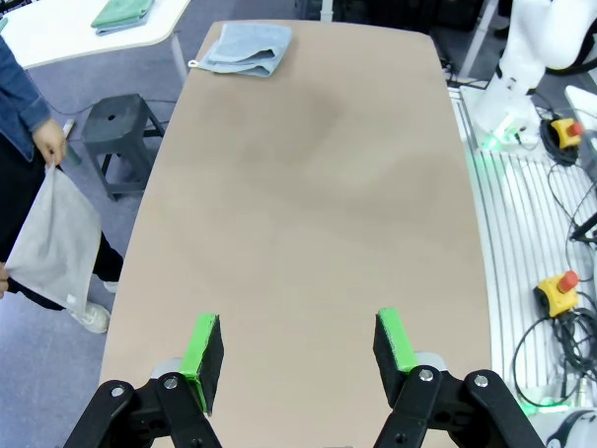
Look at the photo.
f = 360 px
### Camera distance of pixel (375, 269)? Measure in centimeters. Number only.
54.5

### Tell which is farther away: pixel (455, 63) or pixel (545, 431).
pixel (455, 63)

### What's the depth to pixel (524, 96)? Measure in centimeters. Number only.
72.3

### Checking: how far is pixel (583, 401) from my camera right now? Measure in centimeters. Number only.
48.2

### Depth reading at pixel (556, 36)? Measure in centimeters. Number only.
50.9

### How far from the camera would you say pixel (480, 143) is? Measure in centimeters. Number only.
83.8

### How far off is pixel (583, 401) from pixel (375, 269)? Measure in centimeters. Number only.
53.4

